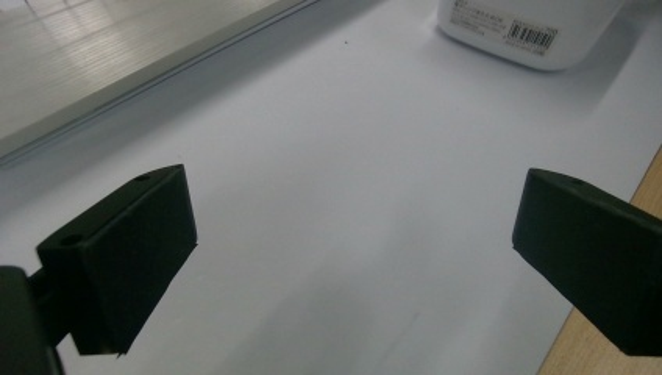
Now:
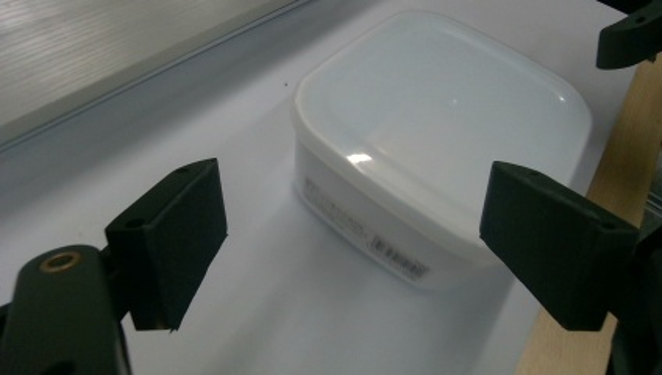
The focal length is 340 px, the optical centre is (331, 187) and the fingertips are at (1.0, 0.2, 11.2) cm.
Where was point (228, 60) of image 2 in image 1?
[295, 26]
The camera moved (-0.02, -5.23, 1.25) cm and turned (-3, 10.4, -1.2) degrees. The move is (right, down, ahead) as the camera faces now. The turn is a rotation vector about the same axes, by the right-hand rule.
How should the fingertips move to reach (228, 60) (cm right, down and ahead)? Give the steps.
Match in image 1: (295, 26)
Lens distortion: small
Without the rotation = (295, 26) rotated by (3, -10.4, 1.2) degrees = (233, -4)
Disparity in y = -4 - 60 = -64 px
Pixels from centre = -4 - 187 = -191 px
Depth = (focal length * move down - pixels from centre * move ahead) / disparity = (340 * (-5.23) - (-191) * 1.25) / (-64) = (-1778.2 - (-238.75)) / (-64) = -1539.45 / (-64) = 24.1 cm
Right of the camera = (x - centre x) * depth / focal length = (228 - 331) * 24.1 / 340 = -7.3 cm
Down from the camera = (y - centre y) * depth / focal length = (60 - 187) * 24.1 / 340 = -9.0 cm
From the fingertips = (right, down, depth) - fingertips = (-7.3, -9.0, 24.1) - (1.0, 0.2, 11.2) = (-8.3, -9.2, 12.9) cm
Between the fingers? no
